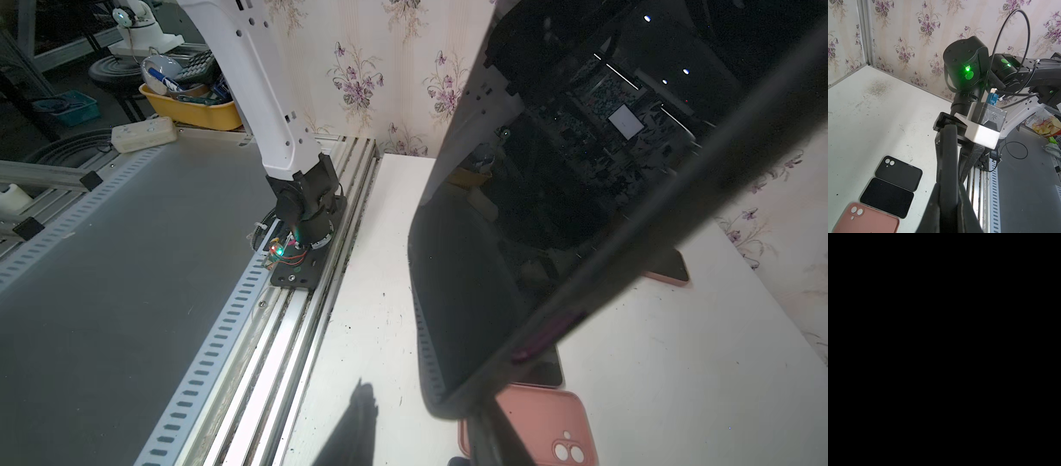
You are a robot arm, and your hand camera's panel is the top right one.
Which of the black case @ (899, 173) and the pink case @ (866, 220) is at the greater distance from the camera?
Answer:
black case
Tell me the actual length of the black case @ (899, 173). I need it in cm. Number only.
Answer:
15.3
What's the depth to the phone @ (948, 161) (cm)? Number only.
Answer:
8.3
